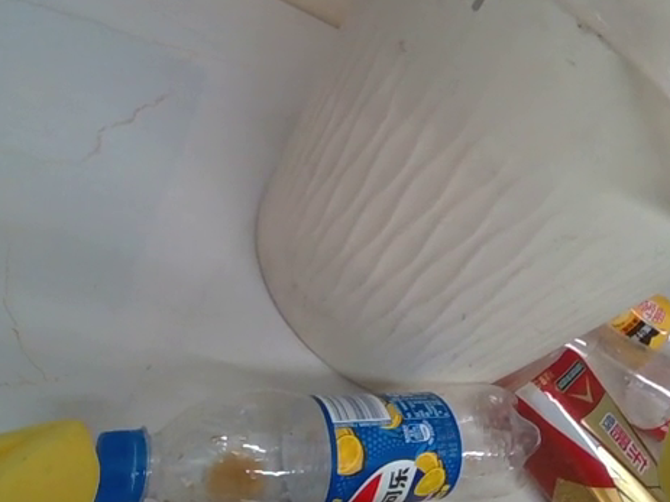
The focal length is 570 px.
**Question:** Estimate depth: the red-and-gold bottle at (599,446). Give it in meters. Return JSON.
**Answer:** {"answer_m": 0.333}

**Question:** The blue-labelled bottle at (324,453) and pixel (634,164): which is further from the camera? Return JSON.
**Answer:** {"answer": "blue-labelled bottle at (324,453)"}

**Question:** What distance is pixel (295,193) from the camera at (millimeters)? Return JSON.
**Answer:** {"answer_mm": 334}

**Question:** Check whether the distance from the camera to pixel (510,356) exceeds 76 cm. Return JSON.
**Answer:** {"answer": false}

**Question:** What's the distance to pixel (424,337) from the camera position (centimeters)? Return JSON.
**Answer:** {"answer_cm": 31.3}

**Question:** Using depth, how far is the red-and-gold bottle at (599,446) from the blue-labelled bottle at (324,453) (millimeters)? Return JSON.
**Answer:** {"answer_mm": 179}

